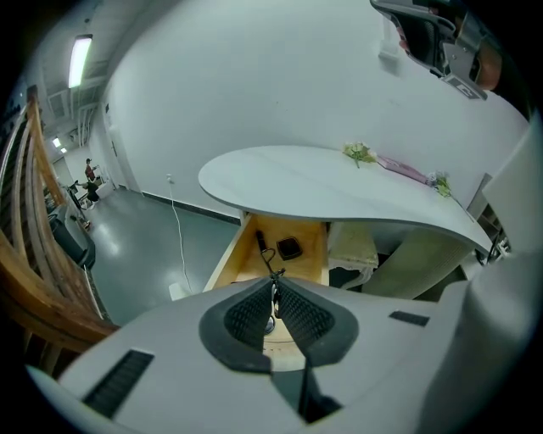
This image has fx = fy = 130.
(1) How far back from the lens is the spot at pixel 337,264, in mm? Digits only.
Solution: 520
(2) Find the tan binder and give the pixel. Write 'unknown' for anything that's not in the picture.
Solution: unknown
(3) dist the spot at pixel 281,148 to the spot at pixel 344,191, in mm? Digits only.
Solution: 398
